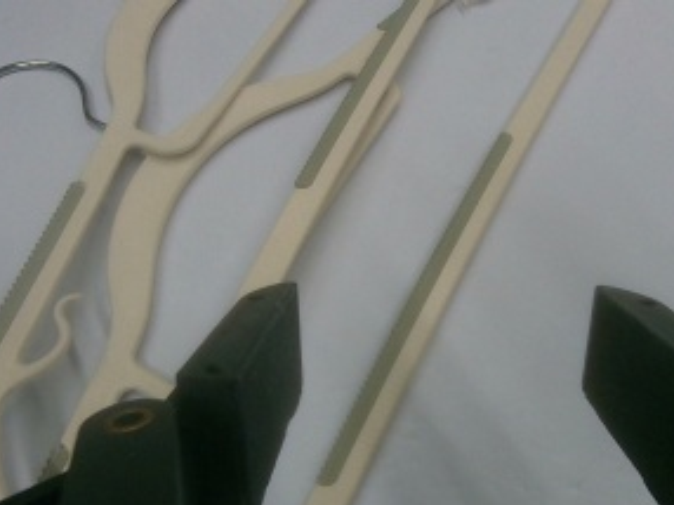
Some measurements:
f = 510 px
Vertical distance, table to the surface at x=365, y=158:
0 in
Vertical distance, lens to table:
7 in
